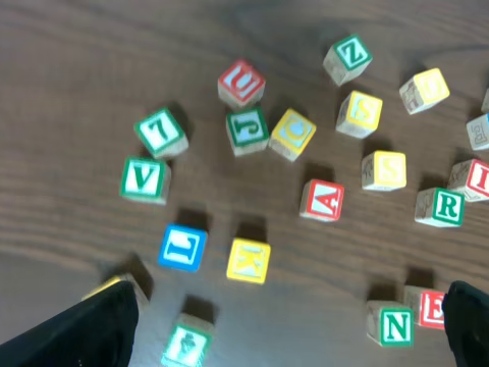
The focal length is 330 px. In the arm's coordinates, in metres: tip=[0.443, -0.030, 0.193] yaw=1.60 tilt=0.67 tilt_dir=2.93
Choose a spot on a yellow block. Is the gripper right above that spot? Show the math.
Yellow block: at (250, 251)
Where the gripper would land: (244, 266)
Offset right in the image ≈ 0.004 m
Offset up in the image ≈ 0.012 m
Image right, in the arm's axes = (cos(yaw), sin(yaw)) = (cos(1.60), sin(1.60)) = (-0.029, 1.000)
Image up, in the arm's axes = (-sin(yaw), cos(yaw)) = (-1.000, -0.029)
Move = offset right * image right + offset up * image up = 0.004 * (-0.029, 1.000) + 0.012 * (-1.000, -0.029) = (-0.012, 0.004) m
Target = tip + move = (0.443, -0.030) + (-0.012, 0.004) = (0.431, -0.026) m
Distance to move = sqrt((-0.012)^2 + 0.004^2) = 0.013 m
Lined up (within 0.02 m)? 0.013 < 0.02, so yes
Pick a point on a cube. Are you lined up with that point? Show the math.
Cube: at (347, 60)
Where the gripper would land: (244, 266)
Offset right in the image ≈ 0.086 m
Offset up in the image ≈ 0.183 m
Image right, in the arm's axes = (cos(yaw), sin(yaw)) = (cos(1.60), sin(1.60)) = (-0.029, 1.000)
Image up, in the arm's axes = (-sin(yaw), cos(yaw)) = (-1.000, -0.029)
Move = offset right * image right + offset up * image up = 0.086 * (-0.029, 1.000) + 0.183 * (-1.000, -0.029) = (-0.185, 0.081) m
Target = tip + move = (0.443, -0.030) + (-0.185, 0.081) = (0.258, 0.051) m
Distance to move = sqrt((-0.185)^2 + 0.081^2) = 0.202 m
Lined up (within 0.02 m)? 0.202 >= 0.02, so no
